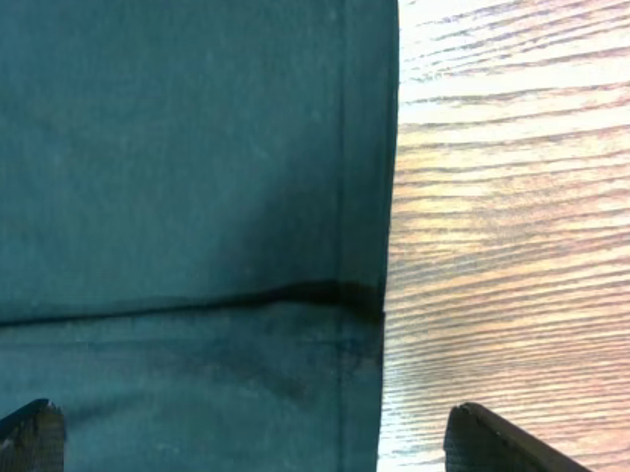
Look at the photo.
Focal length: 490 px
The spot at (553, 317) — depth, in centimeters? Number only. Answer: 21.8
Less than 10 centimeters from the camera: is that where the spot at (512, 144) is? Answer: No.
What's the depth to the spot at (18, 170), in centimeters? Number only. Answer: 19.2
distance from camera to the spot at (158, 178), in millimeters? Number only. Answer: 195
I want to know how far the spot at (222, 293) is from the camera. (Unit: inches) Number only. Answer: 8.2
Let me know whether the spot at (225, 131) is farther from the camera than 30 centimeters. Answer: No.
